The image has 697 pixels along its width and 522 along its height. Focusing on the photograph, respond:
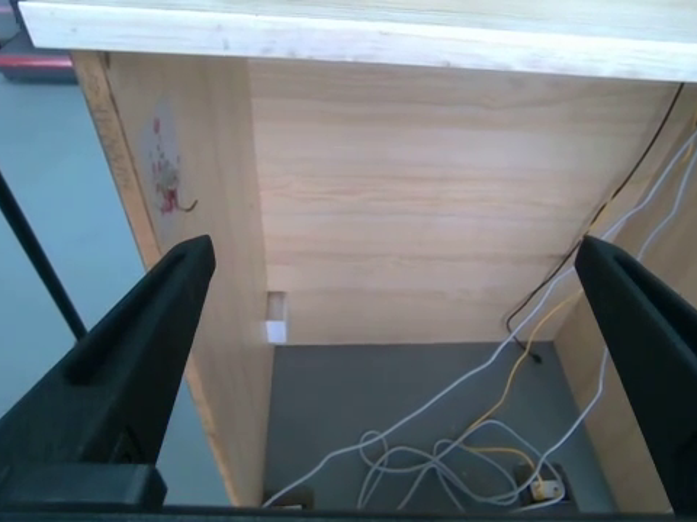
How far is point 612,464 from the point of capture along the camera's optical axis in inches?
41.45

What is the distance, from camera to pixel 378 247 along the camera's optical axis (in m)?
1.006

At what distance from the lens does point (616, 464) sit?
1.042 m

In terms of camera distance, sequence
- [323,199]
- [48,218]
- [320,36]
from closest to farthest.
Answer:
1. [320,36]
2. [323,199]
3. [48,218]

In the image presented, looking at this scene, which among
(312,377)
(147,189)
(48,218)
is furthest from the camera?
(48,218)

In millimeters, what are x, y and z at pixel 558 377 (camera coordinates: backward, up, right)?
(-1213, -297, 529)

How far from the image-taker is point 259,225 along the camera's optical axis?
35.26 inches

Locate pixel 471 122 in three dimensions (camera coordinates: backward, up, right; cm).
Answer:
(-82.2, 22.9, 20.7)

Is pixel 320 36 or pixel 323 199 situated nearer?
pixel 320 36

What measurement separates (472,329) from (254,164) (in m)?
0.706

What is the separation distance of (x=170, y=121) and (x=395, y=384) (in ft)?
3.156

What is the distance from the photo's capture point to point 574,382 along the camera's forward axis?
118.6 cm

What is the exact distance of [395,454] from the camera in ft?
3.507

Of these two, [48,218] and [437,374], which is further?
[48,218]

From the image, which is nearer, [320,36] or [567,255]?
[320,36]

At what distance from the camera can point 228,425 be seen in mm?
596

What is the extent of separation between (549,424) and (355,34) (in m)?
1.153

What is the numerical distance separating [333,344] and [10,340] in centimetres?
80.1

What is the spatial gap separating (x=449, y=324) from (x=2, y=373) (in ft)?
3.533

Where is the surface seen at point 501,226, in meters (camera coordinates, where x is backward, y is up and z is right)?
(-0.992, 0.066, 0.314)

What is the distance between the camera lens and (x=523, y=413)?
3.761 ft

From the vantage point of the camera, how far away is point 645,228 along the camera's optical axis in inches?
37.37

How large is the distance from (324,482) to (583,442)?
1.975ft
